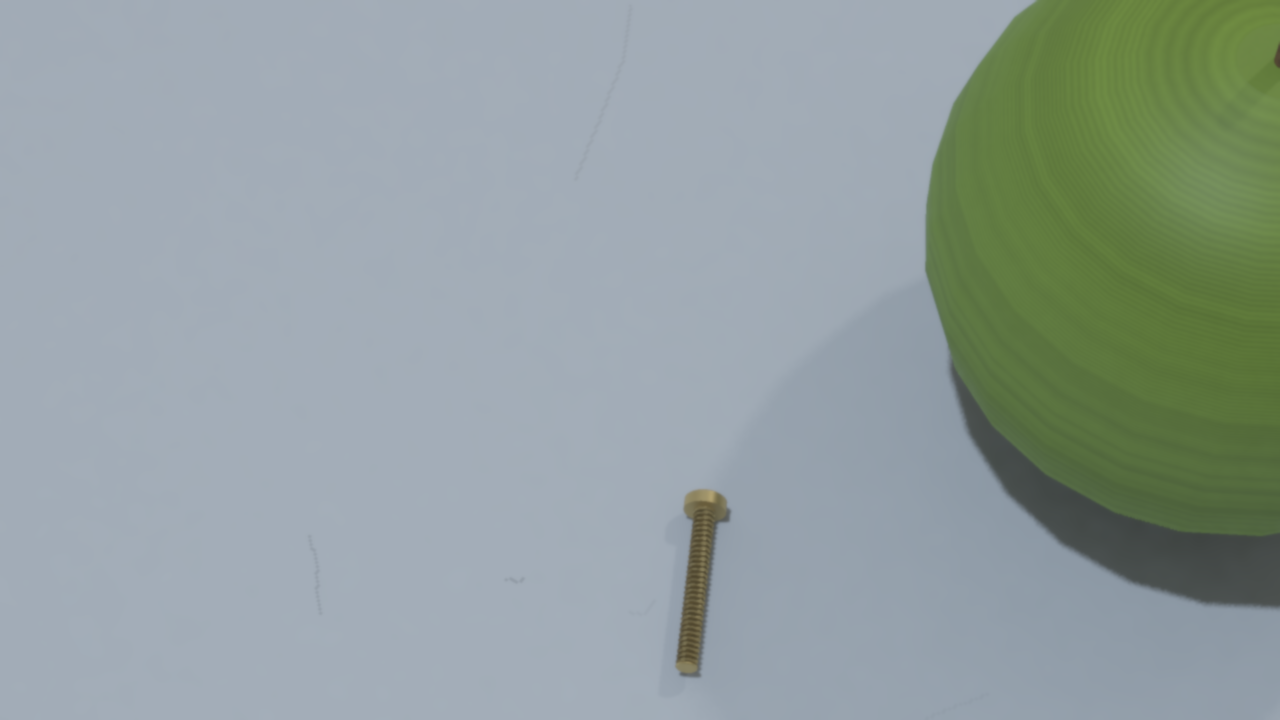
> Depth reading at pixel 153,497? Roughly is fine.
38 cm.
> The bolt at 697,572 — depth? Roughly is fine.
37 cm.
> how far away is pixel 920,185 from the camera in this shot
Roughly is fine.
40 cm.
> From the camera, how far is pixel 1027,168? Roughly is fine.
33 cm.
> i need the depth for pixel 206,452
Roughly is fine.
38 cm.
